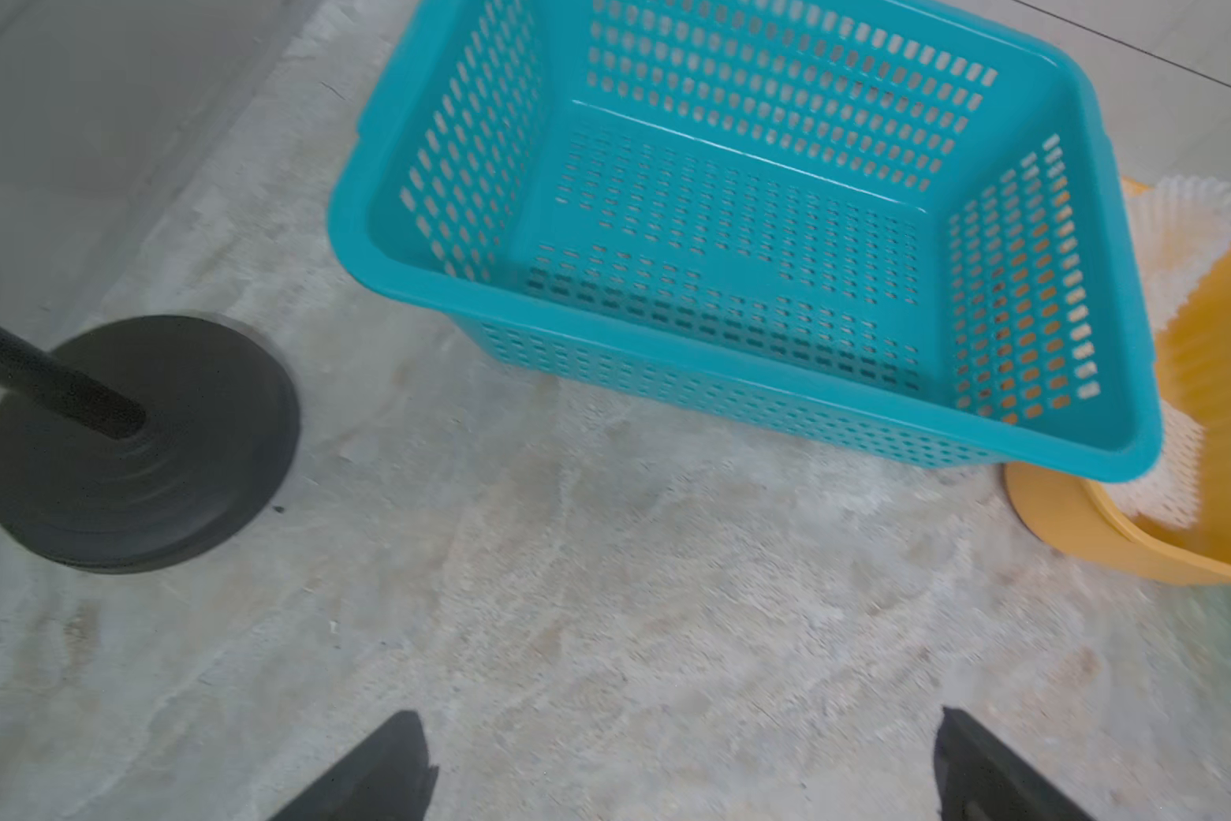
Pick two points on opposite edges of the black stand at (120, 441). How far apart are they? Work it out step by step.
Physical size ≈ 10.4 cm
Opposite edges: (112, 574), (128, 319)
Size in the image = √((128 - 112)² + (574 - 319)²) = 256 px
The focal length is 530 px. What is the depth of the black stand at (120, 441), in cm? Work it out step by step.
Depth = focal length × physical size / size in the image = 530 × 10.4 / 256 = 21.5 cm
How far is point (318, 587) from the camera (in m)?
0.233
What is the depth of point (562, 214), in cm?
32.2
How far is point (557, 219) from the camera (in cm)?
32.0
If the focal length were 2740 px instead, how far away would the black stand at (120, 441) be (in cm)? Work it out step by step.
Depth = focal length × physical size / size in the image = 2740 × 10.4 / 256 = 111.3 cm
